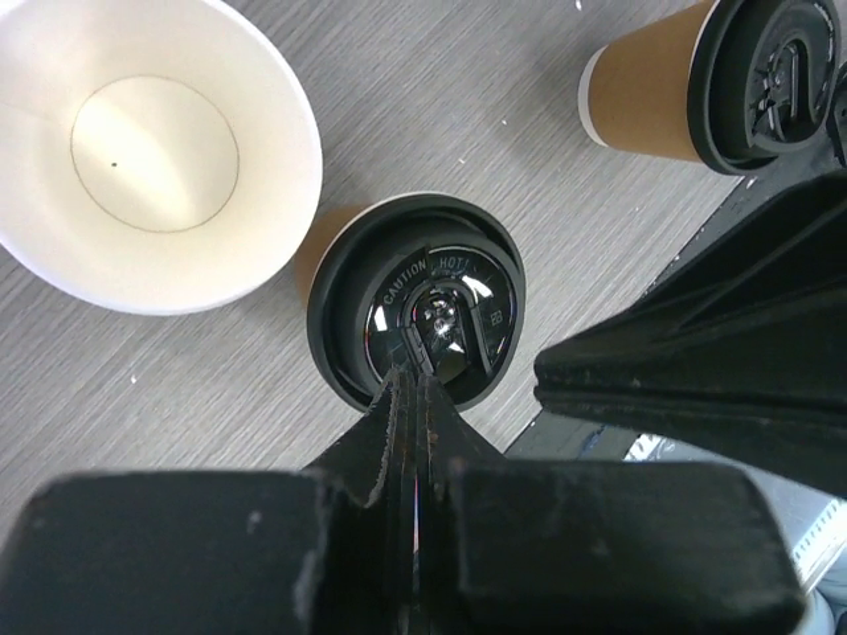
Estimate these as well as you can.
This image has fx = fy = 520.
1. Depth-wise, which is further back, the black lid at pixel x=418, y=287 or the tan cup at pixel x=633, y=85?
The tan cup is more distant.
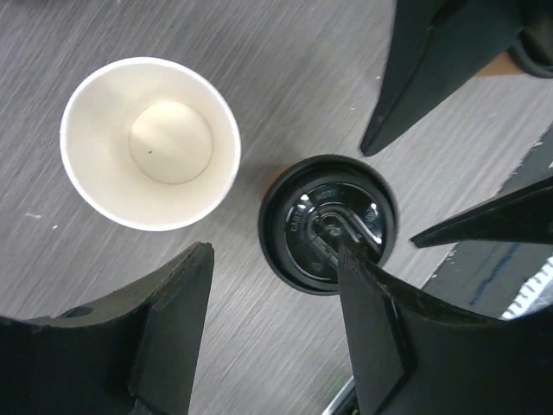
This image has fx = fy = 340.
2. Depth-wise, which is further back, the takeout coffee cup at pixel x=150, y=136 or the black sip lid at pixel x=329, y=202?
The takeout coffee cup is more distant.
